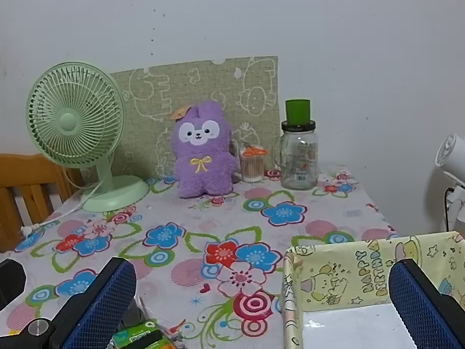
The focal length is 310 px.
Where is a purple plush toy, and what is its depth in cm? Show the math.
Position in the image: (201, 136)
Endpoints: (173, 152), (229, 146)
Size in pixels = √((229 - 173)² + (152 - 146)²) = 56 px
True size ≈ 12.6 cm
Depth = focal length × true size / size in pixels = 310 × 12.6 / 56 = 69.8 cm
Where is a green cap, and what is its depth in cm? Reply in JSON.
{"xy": [298, 109], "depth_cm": 61.2}
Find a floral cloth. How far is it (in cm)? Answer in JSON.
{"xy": [206, 258], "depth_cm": 44.6}
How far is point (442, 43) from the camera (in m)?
0.690
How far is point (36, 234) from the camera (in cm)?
51.0
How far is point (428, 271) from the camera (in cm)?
29.7
